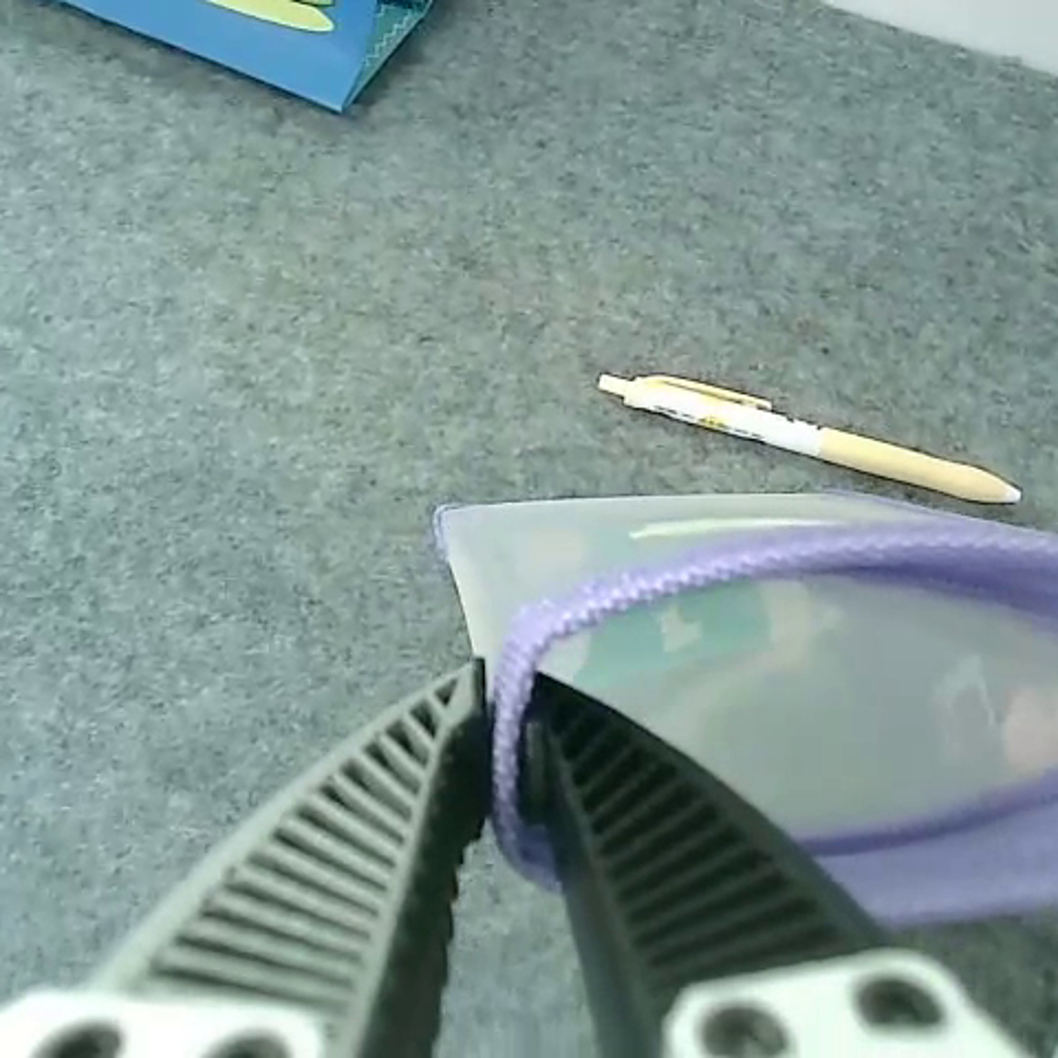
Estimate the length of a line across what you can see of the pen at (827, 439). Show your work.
Real size: about 14.4 cm
Edge pixels: (603, 377), (1019, 493)
Size in pixels = sqrt((1019 - 603)^2 + (493 - 377)^2) = 432 px
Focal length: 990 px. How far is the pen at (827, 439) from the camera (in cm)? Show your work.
Depth = focal length * real size / size in pixels = 990 * 14.4 / 432 = 33.0 cm
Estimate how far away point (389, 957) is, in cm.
8.3
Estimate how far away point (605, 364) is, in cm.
34.6
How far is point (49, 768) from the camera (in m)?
0.278
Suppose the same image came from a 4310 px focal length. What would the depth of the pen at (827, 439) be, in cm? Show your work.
Depth = focal length * real size / size in pixels = 4310 * 14.4 / 432 = 143.7 cm
